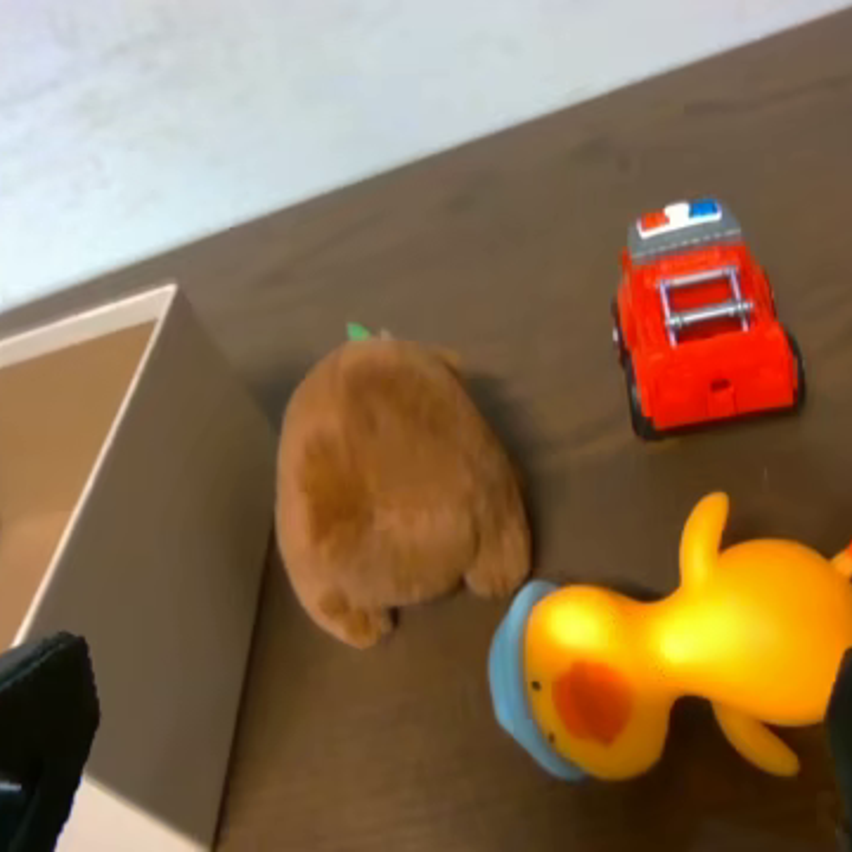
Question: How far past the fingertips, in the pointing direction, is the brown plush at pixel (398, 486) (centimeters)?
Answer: Approx. 14.6 cm.

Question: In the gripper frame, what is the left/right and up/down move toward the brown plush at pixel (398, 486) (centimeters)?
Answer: Move 1.7 cm to the left and 5.1 cm down.

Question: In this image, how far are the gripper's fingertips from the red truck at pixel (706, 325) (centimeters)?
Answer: I estimate 20.6 cm.

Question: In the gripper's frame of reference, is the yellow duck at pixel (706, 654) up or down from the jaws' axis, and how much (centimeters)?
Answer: Move 6.6 cm down.

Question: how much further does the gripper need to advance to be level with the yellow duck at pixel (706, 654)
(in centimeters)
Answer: Roughly 8.5 cm.

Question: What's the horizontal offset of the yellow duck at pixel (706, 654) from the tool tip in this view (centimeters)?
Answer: Roughly 6.6 cm to the right.

